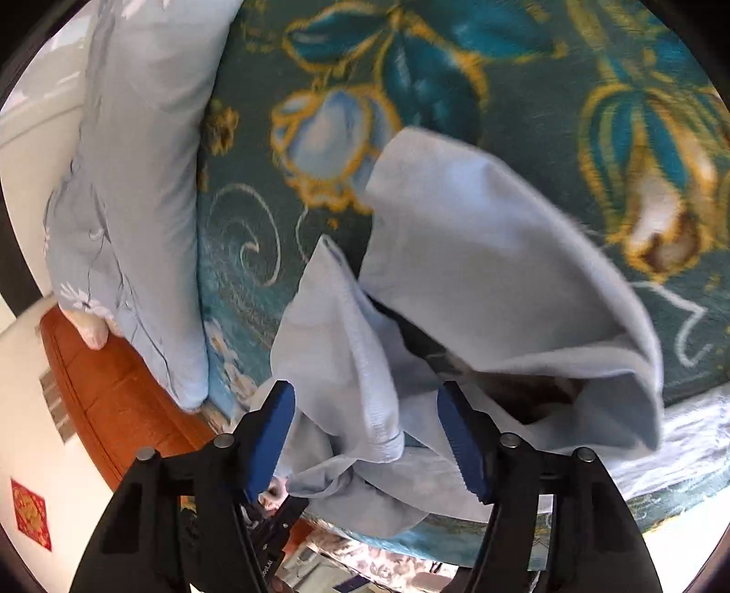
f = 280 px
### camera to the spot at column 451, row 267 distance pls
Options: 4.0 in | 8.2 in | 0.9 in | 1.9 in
4.0 in

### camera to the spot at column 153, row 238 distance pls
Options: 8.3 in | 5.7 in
8.3 in

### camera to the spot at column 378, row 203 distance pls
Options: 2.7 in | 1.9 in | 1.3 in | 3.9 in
3.9 in

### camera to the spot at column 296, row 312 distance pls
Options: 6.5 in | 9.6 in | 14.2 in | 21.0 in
6.5 in

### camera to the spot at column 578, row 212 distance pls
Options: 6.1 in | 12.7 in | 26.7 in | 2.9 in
2.9 in

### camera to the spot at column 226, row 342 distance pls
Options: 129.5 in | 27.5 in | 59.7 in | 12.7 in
12.7 in

